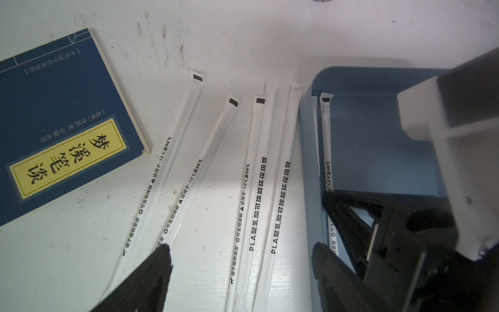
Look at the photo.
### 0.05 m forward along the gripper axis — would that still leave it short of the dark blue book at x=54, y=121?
Yes

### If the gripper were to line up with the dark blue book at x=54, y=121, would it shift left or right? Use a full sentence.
For alignment with the dark blue book at x=54, y=121, the direction of travel is left.

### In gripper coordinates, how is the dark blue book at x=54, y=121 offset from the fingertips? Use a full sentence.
Measured from the fingertips in the gripper's own frame, the dark blue book at x=54, y=121 lies 0.176 m to the left, 0.041 m up and 0.093 m forward.

